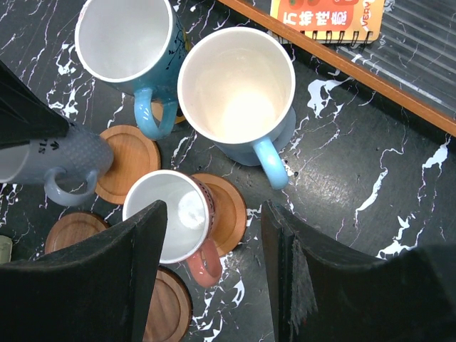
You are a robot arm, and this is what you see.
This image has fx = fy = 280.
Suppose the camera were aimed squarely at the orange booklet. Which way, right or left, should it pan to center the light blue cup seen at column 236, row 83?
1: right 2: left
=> 2
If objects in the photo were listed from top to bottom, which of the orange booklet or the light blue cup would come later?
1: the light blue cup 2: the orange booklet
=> 1
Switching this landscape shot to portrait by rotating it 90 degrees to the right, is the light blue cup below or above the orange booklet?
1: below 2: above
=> 2
